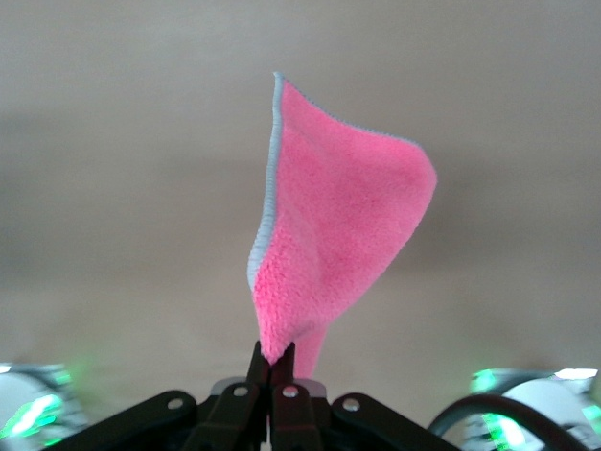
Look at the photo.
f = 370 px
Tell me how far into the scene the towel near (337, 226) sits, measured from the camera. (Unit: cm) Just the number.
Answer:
16.3
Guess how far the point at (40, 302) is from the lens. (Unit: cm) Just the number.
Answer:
71.4
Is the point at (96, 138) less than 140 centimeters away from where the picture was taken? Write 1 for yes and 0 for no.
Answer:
1
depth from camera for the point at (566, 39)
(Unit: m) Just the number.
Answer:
0.458
